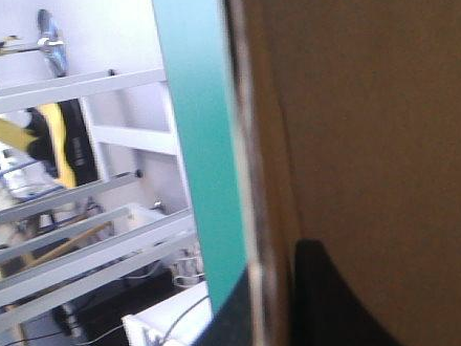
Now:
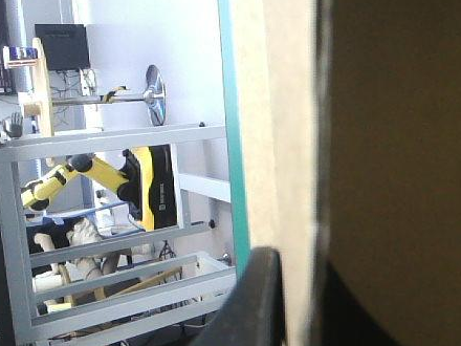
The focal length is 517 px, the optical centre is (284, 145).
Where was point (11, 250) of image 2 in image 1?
out of view
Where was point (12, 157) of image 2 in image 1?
out of view
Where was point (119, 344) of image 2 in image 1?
[62, 307]
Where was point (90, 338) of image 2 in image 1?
[29, 306]
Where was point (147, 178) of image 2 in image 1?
[58, 134]
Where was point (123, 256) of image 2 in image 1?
[44, 216]
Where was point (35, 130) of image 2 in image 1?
out of view
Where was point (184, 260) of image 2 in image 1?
[114, 214]
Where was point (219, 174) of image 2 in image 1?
[139, 123]
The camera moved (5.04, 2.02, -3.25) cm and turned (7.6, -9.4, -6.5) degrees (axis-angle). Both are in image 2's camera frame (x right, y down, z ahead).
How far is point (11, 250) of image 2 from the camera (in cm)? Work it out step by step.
Match in image 1: out of view, so can't triangulate
Depth ~ 187.9 cm
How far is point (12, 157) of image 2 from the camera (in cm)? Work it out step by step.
Match in image 1: out of view, so can't triangulate
Depth ~ 190.8 cm
